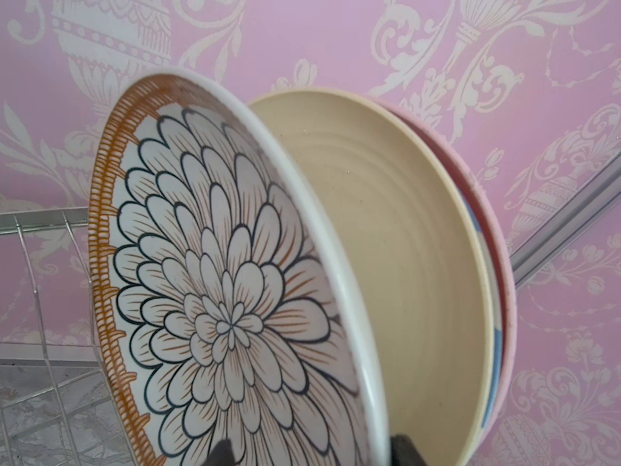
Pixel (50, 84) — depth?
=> 0.294 meters
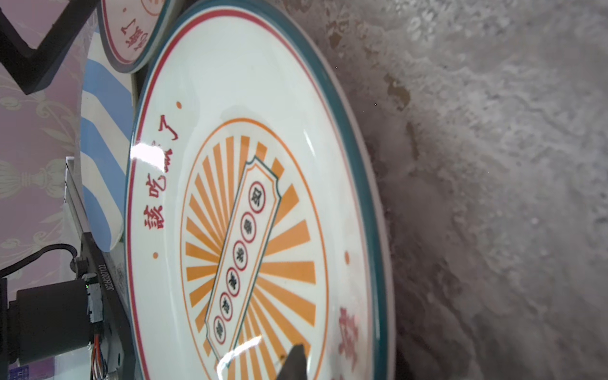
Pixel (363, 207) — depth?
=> 0.070 meters
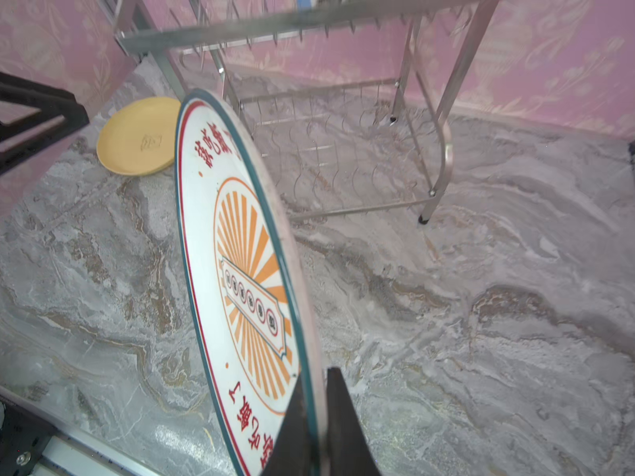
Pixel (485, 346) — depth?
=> 0.388 meters
